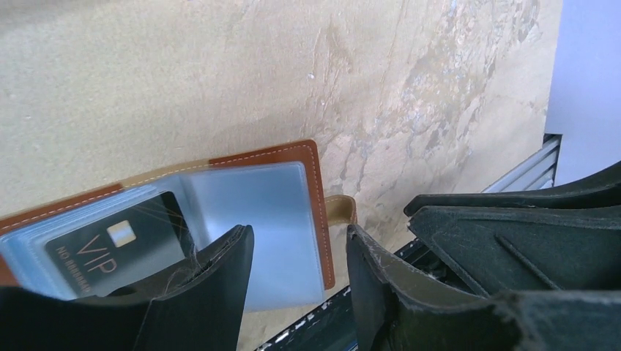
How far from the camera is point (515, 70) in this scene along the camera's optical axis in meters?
0.362

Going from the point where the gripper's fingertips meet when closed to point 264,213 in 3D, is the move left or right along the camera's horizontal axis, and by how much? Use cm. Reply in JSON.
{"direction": "left", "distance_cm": 1.9}

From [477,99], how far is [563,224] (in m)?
0.235

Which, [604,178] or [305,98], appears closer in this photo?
[604,178]

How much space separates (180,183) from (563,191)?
7.44 inches

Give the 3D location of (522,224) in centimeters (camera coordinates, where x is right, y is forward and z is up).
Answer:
(8.8, 13.2, -1.9)

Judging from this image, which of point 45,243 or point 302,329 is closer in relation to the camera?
point 45,243

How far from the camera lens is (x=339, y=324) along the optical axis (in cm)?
27.2

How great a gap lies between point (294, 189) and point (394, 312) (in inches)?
3.99

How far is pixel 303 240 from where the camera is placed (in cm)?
17.5

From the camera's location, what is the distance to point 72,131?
0.440 feet

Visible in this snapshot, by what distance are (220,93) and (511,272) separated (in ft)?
0.538

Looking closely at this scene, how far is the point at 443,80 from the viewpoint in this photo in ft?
0.931

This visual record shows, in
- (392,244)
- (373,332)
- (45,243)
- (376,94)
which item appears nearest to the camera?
(373,332)

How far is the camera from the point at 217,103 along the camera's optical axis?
168 mm

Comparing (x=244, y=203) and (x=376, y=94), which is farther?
(x=376, y=94)

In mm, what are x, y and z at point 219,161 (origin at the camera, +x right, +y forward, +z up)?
(-53, 172, 10)

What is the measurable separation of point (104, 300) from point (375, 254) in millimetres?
74

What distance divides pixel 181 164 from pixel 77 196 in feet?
0.154

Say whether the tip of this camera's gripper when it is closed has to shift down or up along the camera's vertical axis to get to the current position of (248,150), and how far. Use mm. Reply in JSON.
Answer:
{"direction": "up", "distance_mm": 42}

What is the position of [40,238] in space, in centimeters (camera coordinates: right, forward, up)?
(-11.1, 12.6, -2.4)

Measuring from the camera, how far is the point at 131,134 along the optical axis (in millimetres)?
148

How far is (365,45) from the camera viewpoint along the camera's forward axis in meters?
0.219

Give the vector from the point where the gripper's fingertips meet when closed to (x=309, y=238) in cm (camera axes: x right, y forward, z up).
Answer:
(0.4, 2.7, -0.8)

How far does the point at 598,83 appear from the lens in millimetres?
411

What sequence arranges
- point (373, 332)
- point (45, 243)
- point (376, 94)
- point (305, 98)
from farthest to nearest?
point (376, 94)
point (305, 98)
point (45, 243)
point (373, 332)

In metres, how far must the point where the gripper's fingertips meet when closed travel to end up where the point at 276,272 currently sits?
0.047
